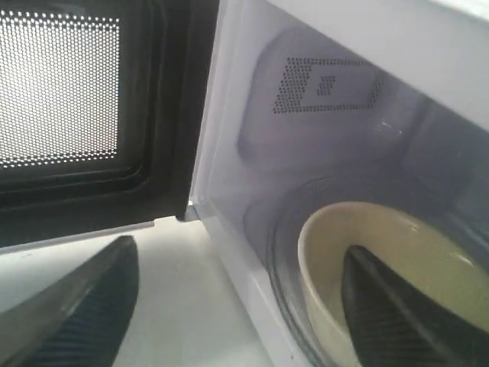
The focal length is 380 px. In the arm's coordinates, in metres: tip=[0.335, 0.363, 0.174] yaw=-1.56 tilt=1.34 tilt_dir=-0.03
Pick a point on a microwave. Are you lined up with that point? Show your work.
Microwave: pixel (182, 126)
Spot straight below the gripper: below the picture
Gap right in the picture ~ -0.036 m
Gap up in the picture ~ 0.172 m
Picture right, in the arm's axes = (cos(yaw), sin(yaw)) = (cos(-1.56), sin(-1.56)) = (0.011, -1.000)
Picture up, in the arm's axes = (-sin(yaw), cos(yaw)) = (1.000, 0.011)
Move = gap right * picture right + gap up * picture up = -0.036 * (0.011, -1.000) + 0.172 * (1.000, 0.011) = (0.172, 0.038) m
New position = tip + move = (0.335, 0.363) + (0.172, 0.038) = (0.507, 0.401) m
Distance to move = sqrt(0.172**2 + 0.038**2) = 0.176 m
Lined up (within 0.02 m)? 0.176 >= 0.02, so no
